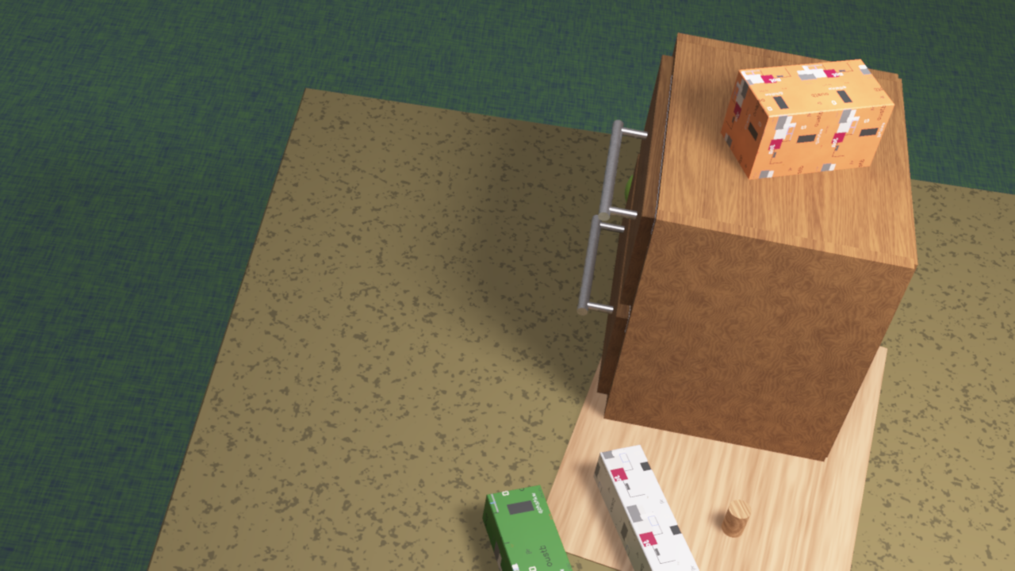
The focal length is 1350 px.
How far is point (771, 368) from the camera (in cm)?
127.2
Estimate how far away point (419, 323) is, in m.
1.425
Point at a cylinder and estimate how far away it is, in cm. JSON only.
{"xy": [736, 519], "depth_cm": 125.7}
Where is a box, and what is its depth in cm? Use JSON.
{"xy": [806, 118], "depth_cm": 118.0}
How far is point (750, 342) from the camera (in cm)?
125.2
